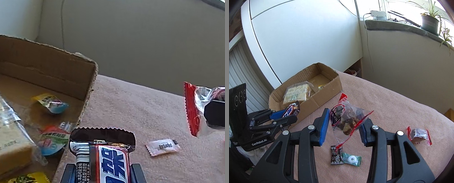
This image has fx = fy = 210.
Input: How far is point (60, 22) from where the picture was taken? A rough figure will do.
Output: 667mm
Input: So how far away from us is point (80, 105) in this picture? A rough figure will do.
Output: 282mm
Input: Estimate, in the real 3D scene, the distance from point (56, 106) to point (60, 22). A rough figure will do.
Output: 506mm
